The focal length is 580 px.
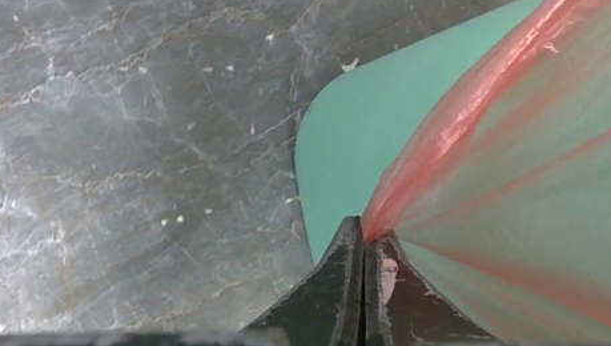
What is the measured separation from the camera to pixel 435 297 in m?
0.091

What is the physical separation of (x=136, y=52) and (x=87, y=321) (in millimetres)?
125

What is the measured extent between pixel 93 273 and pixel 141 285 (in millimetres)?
22

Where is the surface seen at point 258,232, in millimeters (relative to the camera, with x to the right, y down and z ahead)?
(-23, 30, 298)

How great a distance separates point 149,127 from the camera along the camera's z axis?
27.9 centimetres

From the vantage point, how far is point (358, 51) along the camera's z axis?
312mm

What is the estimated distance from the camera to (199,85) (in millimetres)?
285

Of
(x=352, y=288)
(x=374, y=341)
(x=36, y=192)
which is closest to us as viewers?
(x=374, y=341)

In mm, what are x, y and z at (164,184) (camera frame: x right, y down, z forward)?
(-66, 5, 282)

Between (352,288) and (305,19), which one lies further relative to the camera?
(305,19)

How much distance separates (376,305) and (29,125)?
0.724 ft

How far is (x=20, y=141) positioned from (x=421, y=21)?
0.694 ft

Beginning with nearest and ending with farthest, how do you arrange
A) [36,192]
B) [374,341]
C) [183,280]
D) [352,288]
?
1. [374,341]
2. [352,288]
3. [36,192]
4. [183,280]

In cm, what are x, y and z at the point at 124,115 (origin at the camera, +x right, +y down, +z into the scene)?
(-8.2, -2.7, 27.5)

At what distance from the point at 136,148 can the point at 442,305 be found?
0.217 m

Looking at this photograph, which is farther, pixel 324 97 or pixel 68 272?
pixel 324 97

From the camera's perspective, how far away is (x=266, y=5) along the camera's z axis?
0.294m

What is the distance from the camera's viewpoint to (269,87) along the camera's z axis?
0.974 feet

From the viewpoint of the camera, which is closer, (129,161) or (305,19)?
(129,161)

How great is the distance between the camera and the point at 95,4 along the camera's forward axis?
269mm

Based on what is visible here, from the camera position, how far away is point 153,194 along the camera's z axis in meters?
0.281

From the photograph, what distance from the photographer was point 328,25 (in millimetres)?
305

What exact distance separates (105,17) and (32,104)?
0.163 feet
